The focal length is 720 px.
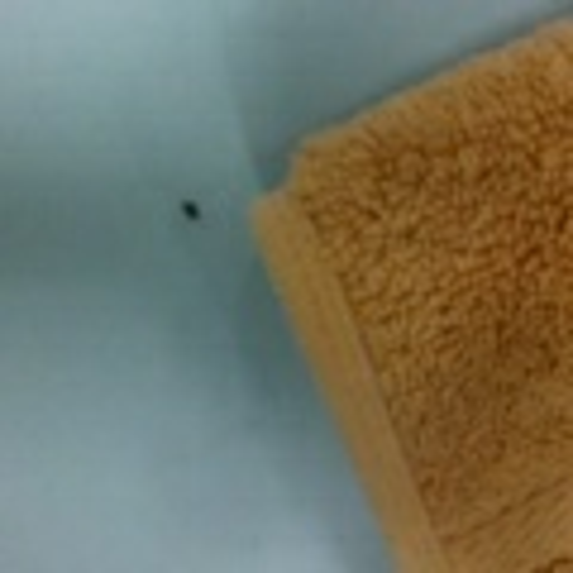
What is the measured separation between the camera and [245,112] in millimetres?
116

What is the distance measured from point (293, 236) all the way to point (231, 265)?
3.4 centimetres

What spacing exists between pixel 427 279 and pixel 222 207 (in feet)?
0.145

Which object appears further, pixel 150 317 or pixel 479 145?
pixel 150 317

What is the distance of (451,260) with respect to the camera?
3.63 inches

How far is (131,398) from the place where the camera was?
0.449ft

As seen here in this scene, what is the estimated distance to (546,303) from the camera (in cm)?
9.8

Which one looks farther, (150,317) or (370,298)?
(150,317)

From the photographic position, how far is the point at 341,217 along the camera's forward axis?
93 millimetres

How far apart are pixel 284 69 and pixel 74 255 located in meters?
0.047

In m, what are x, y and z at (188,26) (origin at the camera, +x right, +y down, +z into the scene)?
(-0.018, -0.043, 0.110)

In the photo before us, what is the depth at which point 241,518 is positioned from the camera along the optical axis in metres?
0.149

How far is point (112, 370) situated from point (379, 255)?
0.065 metres

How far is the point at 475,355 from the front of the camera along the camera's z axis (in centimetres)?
9.9

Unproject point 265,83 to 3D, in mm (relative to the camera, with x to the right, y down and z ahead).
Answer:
(-7, -35, 114)

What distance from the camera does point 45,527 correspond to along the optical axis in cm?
14.9

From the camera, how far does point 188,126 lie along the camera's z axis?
11.6cm

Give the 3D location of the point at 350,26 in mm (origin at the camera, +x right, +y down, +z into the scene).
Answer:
(6, -43, 111)

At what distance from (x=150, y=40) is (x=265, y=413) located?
0.069 m

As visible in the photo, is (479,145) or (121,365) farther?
(121,365)
